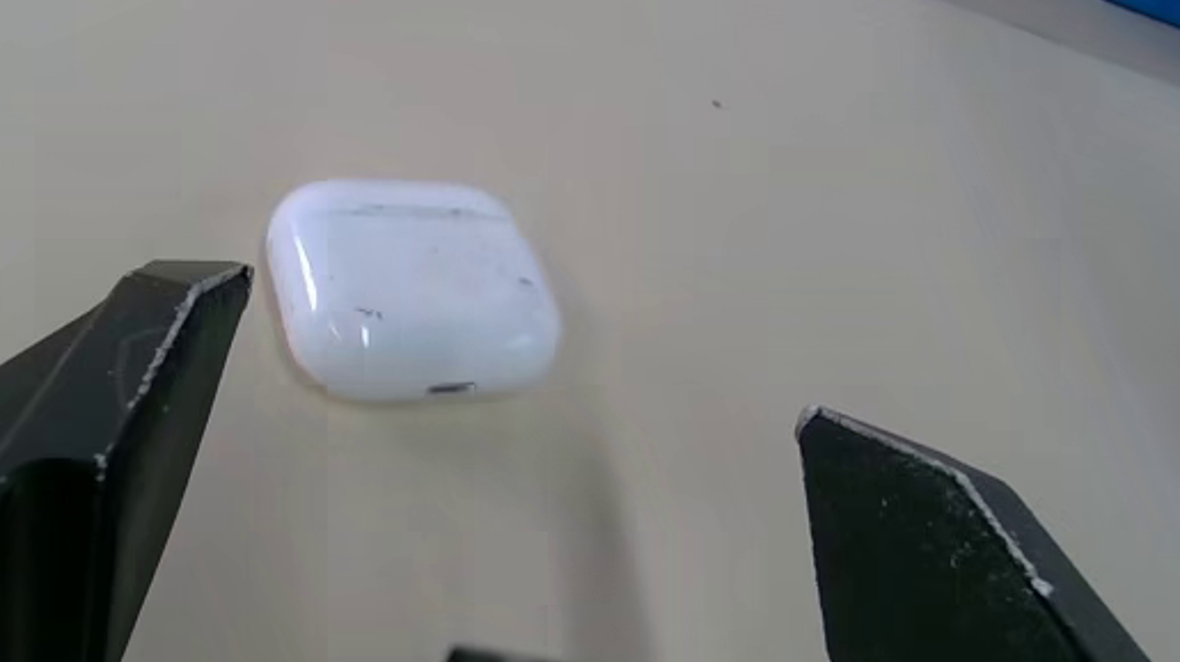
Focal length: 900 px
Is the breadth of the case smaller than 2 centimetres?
No
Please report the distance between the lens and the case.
~15.2 centimetres
